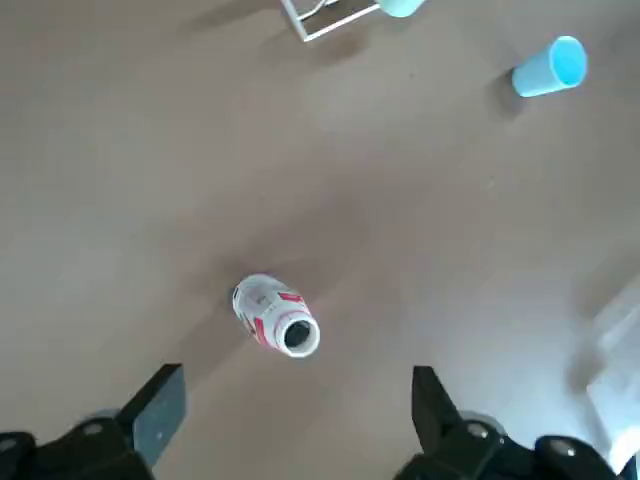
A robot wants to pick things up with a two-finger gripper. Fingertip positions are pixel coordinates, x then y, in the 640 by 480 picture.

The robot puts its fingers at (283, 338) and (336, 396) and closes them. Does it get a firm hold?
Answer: No

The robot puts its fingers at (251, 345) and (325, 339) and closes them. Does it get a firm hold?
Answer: Yes

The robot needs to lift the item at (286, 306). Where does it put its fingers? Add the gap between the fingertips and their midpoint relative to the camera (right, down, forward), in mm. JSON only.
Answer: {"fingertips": [[251, 328], [324, 318]], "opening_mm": 71, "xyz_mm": [-30, 73, 364]}

